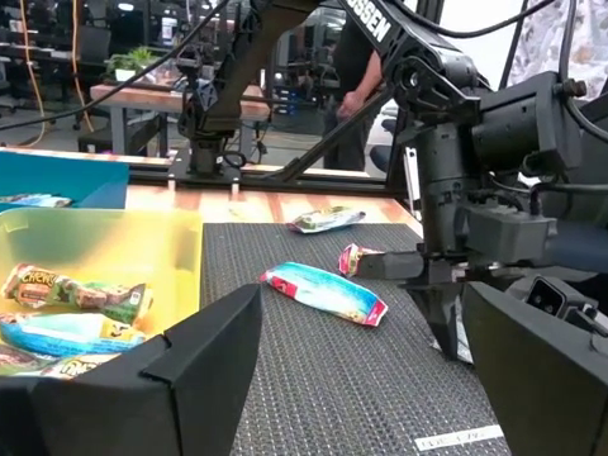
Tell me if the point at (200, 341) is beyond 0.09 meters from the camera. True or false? False
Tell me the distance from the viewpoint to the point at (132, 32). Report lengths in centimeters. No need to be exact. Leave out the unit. 355
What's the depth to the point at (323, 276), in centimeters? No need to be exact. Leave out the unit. 43
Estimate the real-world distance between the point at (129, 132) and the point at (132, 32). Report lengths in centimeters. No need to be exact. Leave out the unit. 192
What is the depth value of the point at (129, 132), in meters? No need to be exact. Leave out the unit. 2.13
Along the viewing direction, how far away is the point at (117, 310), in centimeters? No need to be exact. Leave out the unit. 36
